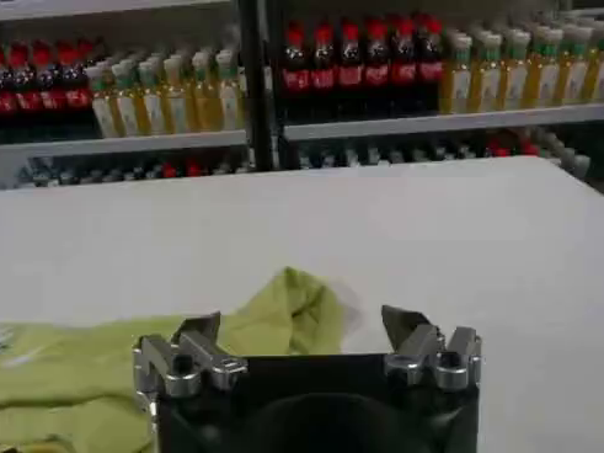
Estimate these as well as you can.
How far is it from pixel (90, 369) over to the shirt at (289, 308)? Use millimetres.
Best guess: 170 millimetres.
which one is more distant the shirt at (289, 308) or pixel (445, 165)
That would be pixel (445, 165).
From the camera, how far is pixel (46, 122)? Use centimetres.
The depth is 116.6 centimetres.
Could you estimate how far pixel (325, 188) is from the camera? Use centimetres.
60.8 centimetres from the camera.
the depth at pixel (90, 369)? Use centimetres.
Close to 32.4 centimetres.
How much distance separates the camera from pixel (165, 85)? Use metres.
Roughly 1.129 metres from the viewpoint.
